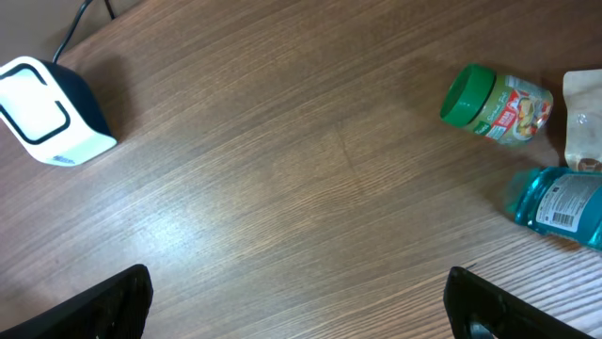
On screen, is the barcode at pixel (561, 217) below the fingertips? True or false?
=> false
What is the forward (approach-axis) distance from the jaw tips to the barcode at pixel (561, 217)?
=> 17.2 cm
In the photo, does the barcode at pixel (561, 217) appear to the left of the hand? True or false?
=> false
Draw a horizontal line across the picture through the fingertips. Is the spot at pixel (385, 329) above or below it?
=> below
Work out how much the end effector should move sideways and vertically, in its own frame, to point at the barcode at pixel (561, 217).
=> right: 24.9 cm and down: 9.1 cm
